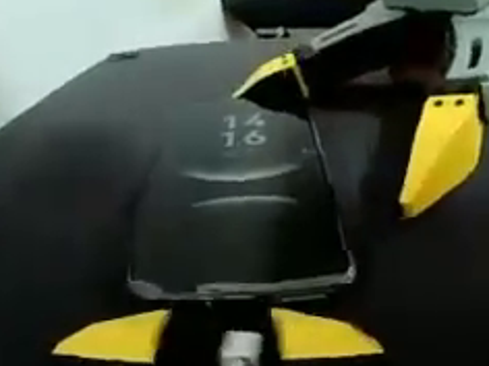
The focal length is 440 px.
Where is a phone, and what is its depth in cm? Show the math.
Pixel: (239, 209)
Opposite edges: (141, 199), (334, 199)
Span in the image = 334 - 141 = 193 px
Physical span ≈ 8.1 cm
Distance from the camera = focal length · physical span / span in the image = 440 · 8.1 / 193 = 18.5 cm
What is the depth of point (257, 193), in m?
0.178
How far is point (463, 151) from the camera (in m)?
0.152
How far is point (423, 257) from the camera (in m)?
0.136
